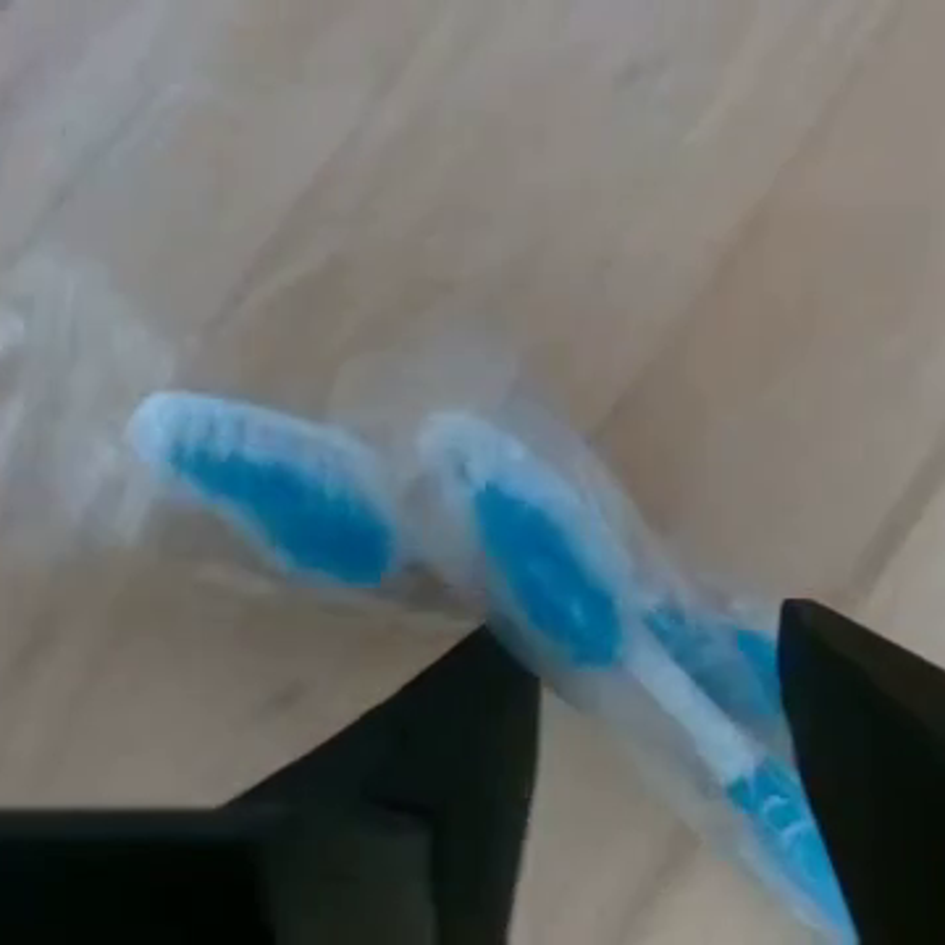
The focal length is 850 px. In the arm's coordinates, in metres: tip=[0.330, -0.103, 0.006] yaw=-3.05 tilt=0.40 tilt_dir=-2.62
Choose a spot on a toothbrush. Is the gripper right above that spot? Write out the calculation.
Toothbrush: at (555, 560)
Where the gripper would land: (643, 619)
Error right in the image ≈ -0.014 m
Error up in the image ≈ 0.010 m
Image right, in the arm's axes = (cos(yaw), sin(yaw)) = (cos(-3.05), sin(-3.05)) = (-0.996, -0.091)
Image up, in the arm's axes = (-sin(yaw), cos(yaw)) = (0.091, -0.996)
Move = error right × image right + error up × image up = -0.014 × (-0.996, -0.091) + 0.010 × (0.091, -0.996) = (0.015, -0.009) m
Target = tip + move = (0.330, -0.103) + (0.015, -0.009) = (0.345, -0.112) m
Distance to move = √(0.015² + (-0.009)²) = 0.017 m
Lined up (within 0.02 m)? 0.017 < 0.02, so yes
